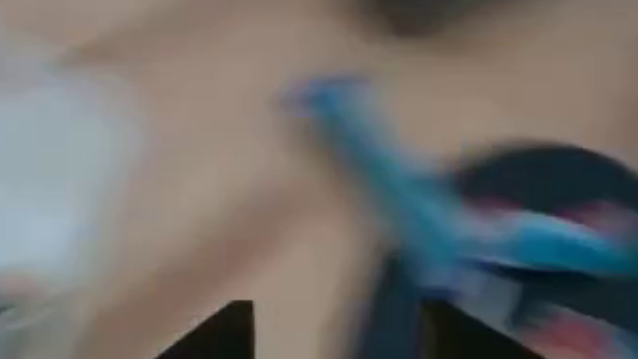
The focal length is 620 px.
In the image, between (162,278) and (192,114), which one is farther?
(192,114)

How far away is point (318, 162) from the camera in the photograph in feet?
1.097

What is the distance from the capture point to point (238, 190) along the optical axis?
306 millimetres

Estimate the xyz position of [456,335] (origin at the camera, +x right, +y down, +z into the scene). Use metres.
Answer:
(0.020, 0.023, 0.089)

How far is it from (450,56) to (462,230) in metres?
0.144

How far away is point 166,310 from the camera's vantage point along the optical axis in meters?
0.265

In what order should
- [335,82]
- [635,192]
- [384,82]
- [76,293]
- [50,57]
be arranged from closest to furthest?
[76,293]
[50,57]
[335,82]
[384,82]
[635,192]

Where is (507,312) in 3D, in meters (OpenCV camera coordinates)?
(0.106, 0.075, 0.349)

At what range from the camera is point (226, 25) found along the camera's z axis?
13.57 inches

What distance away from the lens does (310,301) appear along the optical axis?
0.299 meters

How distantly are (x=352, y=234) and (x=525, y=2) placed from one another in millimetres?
261

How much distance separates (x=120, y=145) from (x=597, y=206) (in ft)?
1.021

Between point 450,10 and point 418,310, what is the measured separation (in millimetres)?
218

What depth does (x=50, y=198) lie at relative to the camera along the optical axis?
10.29 inches

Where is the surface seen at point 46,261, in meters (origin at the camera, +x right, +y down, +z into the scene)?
(-0.114, 0.034, 0.249)

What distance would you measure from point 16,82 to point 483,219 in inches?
9.69

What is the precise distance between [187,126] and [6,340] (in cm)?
13.3

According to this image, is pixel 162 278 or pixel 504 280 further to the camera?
pixel 504 280

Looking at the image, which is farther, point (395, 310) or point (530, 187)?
point (530, 187)

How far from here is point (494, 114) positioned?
41.3cm

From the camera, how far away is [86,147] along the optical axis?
279 mm

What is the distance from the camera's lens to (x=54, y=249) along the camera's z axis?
9.95 inches

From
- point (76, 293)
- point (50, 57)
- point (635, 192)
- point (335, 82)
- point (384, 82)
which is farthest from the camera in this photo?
point (635, 192)
